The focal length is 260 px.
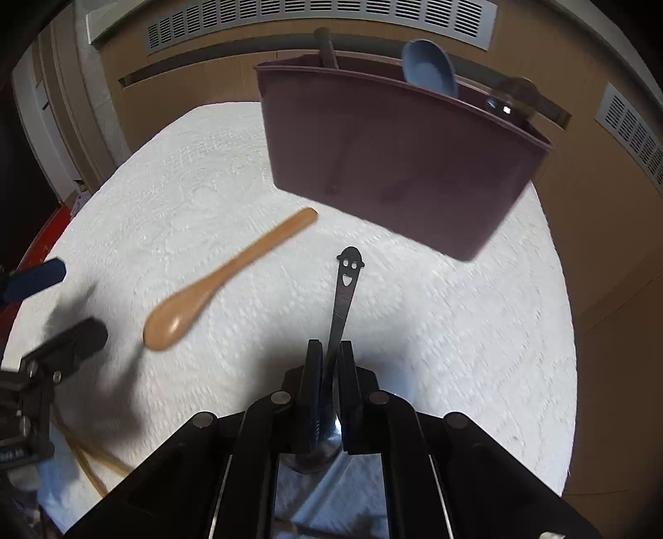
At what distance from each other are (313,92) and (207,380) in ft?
0.565

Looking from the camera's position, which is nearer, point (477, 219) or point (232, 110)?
point (477, 219)

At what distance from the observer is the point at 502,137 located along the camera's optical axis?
0.289ft

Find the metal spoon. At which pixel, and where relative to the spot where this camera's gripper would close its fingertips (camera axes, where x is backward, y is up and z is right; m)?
(343, 290), offset (-0.024, 0.031, 0.007)

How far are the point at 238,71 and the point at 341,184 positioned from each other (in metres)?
0.344

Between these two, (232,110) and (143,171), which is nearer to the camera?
(143,171)

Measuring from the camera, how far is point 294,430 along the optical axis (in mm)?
67

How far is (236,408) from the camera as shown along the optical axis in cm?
11.4

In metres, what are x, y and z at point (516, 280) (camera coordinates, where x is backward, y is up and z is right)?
(-0.162, 0.001, 0.147)

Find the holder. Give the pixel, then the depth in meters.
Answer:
[397,157], 0.131 meters

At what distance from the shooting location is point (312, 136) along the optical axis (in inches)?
5.72

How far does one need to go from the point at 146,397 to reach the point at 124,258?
0.385ft

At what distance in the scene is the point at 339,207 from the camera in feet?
0.612

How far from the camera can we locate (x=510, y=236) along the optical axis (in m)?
0.187

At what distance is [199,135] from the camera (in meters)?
0.265

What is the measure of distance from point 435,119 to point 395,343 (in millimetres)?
122

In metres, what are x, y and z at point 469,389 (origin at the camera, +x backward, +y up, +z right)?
(-0.121, -0.062, 0.080)

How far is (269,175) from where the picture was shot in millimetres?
212

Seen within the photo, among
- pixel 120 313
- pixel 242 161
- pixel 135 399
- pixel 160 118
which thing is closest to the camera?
pixel 135 399
